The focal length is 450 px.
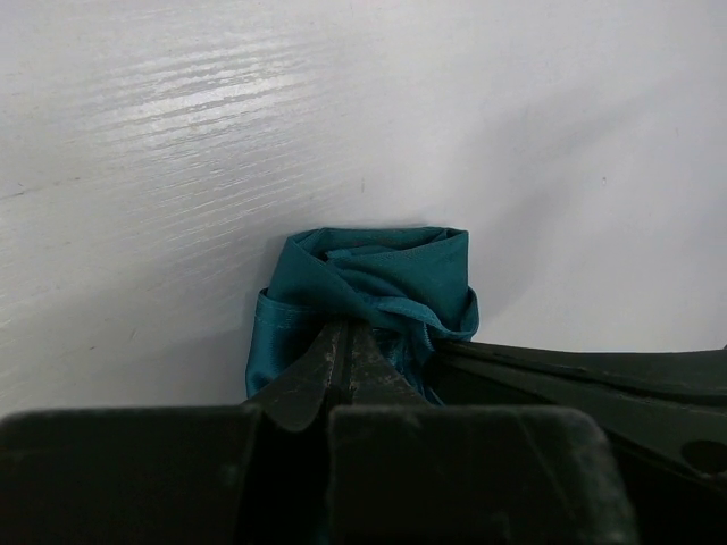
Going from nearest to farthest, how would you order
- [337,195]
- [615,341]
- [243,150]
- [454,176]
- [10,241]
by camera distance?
1. [10,241]
2. [243,150]
3. [337,195]
4. [454,176]
5. [615,341]

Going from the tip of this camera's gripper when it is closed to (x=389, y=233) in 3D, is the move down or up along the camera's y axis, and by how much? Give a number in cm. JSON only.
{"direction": "up", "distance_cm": 3.3}

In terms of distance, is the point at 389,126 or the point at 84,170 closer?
the point at 84,170

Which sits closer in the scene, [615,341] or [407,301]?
[407,301]

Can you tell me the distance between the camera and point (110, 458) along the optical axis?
0.031 meters

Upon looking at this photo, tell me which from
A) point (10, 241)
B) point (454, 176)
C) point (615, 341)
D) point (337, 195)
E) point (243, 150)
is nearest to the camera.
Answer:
point (10, 241)

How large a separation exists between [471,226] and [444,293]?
50 mm

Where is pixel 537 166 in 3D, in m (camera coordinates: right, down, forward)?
(0.083, -0.055, 0.215)

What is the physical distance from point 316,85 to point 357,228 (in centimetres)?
4.9

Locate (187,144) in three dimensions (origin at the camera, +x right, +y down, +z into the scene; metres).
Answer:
(-0.050, -0.037, 0.123)

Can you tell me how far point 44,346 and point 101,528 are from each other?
0.107 meters

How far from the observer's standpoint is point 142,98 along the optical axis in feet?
0.376

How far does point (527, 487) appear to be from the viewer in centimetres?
3.0

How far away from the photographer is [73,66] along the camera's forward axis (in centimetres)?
10.5

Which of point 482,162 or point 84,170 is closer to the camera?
point 84,170

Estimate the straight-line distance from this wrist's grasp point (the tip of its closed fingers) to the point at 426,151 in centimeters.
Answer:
7.6

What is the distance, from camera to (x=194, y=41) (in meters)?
0.119

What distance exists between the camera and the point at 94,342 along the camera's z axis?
119 mm

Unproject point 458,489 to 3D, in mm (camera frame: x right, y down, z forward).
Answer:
(6, 14, 30)

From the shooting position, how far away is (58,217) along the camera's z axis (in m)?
0.109

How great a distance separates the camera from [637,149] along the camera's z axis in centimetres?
26.9

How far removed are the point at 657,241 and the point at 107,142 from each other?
0.335 m

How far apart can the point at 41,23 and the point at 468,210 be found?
15.3 centimetres

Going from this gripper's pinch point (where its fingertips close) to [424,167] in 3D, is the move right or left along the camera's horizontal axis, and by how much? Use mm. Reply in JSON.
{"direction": "right", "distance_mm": 28}

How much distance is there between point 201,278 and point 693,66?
0.339 m

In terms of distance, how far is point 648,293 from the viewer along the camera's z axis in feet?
1.042

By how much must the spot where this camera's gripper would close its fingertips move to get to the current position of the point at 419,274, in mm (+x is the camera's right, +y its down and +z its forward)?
(24, -18, 4)
